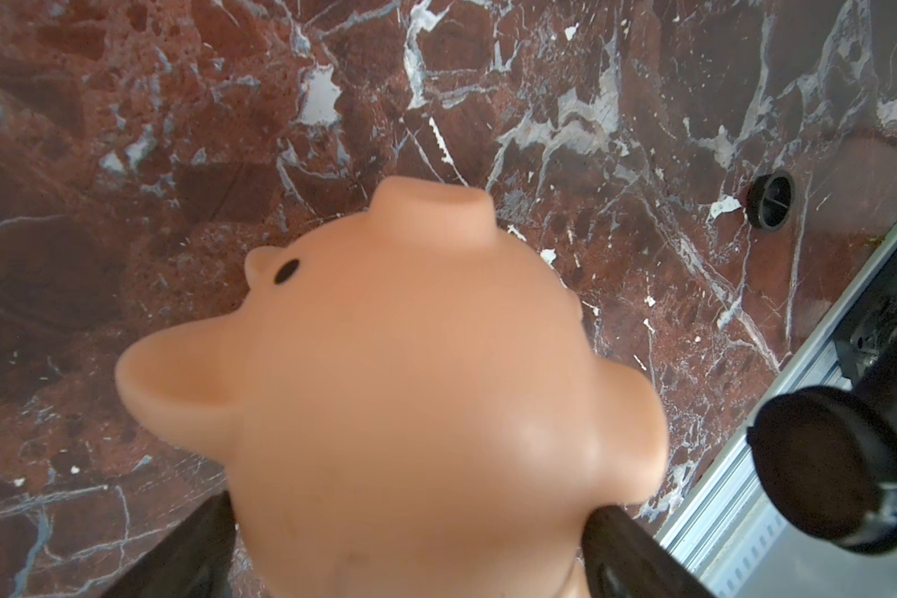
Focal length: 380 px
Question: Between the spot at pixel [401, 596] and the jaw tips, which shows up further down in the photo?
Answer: the spot at pixel [401, 596]

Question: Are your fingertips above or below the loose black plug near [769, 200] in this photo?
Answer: below

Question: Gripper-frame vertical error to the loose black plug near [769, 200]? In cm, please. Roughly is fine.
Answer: 3 cm up

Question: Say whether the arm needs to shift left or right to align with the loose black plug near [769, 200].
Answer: right

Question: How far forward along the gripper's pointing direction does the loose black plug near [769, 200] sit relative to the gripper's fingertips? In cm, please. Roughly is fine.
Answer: roughly 18 cm

